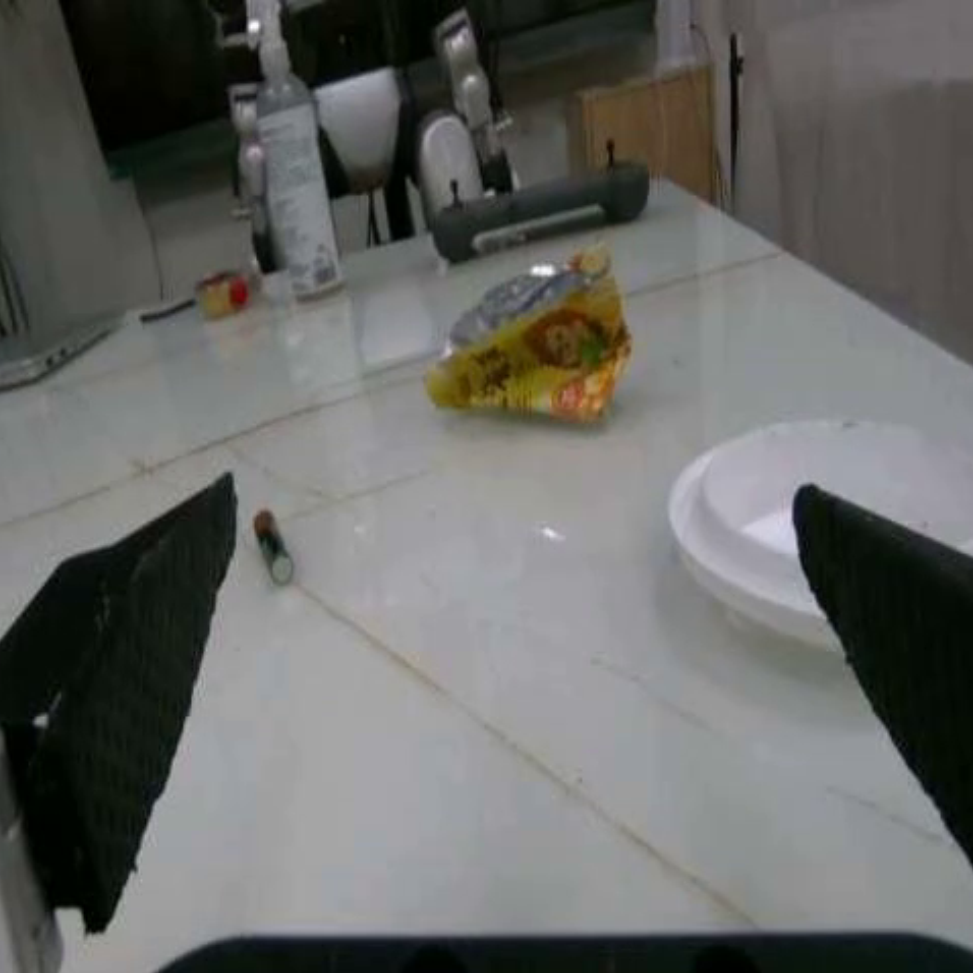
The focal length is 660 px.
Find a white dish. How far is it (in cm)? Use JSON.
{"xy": [955, 487], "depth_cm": 19.9}
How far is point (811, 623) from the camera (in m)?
0.17
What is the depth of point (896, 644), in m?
0.09
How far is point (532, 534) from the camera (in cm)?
25.9
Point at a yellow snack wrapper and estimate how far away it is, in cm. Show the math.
Location: (544, 345)
Edge pixels: (458, 321), (630, 339)
Size in the image = √((630 − 458)² + (339 − 321)²) = 173 px
Actual size ≈ 8.7 cm
Distance = focal length × actual size / size in the image = 660 × 8.7 / 173 = 33.2 cm
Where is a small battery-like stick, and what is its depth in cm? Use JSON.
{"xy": [277, 558], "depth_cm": 26.8}
